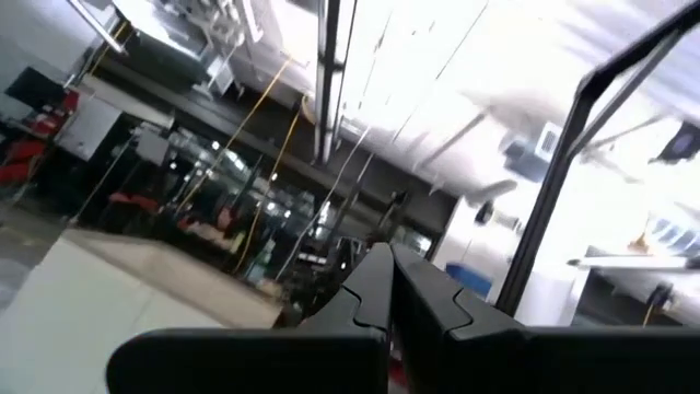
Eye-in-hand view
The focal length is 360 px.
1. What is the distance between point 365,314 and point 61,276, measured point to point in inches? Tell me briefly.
~22.2 in
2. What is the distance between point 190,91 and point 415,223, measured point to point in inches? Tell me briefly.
~151.6 in
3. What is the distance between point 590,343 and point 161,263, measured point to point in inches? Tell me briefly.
~31.8 in
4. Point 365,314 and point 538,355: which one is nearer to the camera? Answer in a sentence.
Point 538,355 is the nearer one.
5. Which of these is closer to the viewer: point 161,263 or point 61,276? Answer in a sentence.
That's point 61,276.
